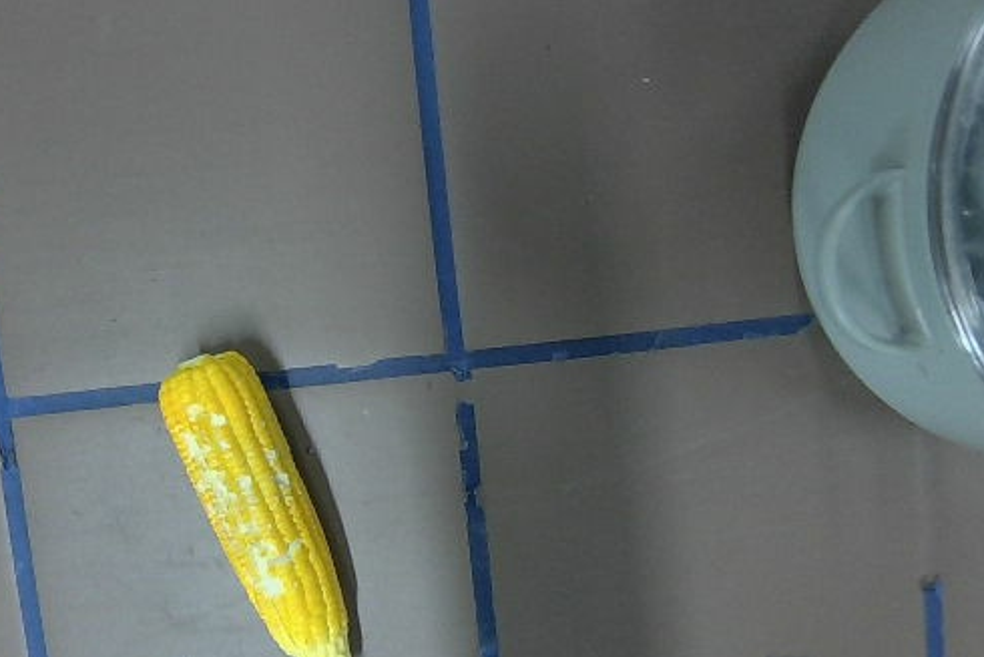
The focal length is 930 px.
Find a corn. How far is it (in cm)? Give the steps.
Location: (221, 420)
Edge pixels: (224, 546), (312, 507)
Apparent size = √((312 − 224)² + (546 − 507)²) = 96 px
Real size ≈ 4.7 cm
Distance from the camera = focal length × real size ÷ apparent size = 930 × 4.7 ÷ 96 = 45.5 cm
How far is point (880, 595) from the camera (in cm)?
50.1
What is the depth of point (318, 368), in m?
0.49
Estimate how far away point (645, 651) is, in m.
0.50
